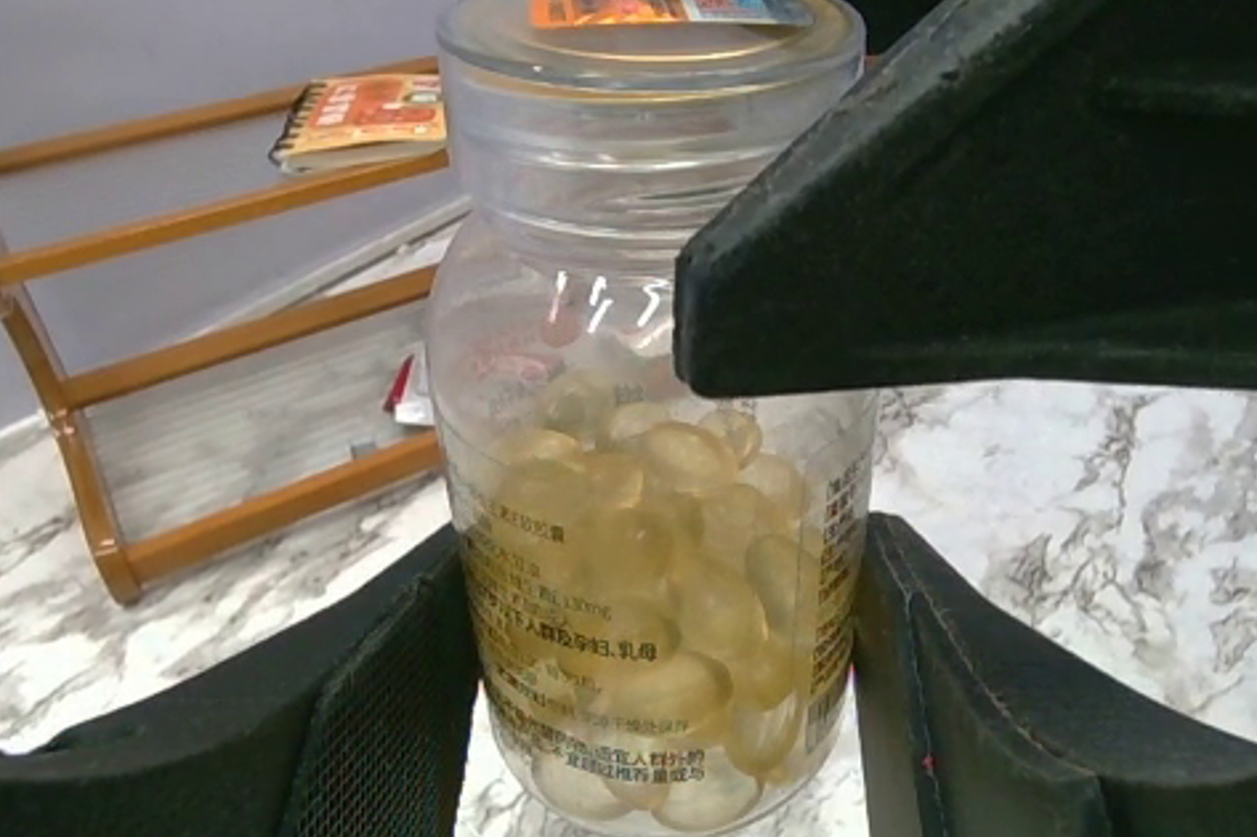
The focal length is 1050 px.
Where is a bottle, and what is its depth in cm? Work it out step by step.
Position in the image: (663, 540)
Opposite edges: (435, 412), (874, 397)
Size in the image = √((874 − 435)² + (412 − 397)²) = 439 px
True size ≈ 4.5 cm
Distance from the camera = focal length × true size / size in the image = 1050 × 4.5 / 439 = 10.8 cm
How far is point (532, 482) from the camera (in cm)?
10.2
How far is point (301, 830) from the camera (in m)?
0.079
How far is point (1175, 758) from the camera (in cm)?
6.5
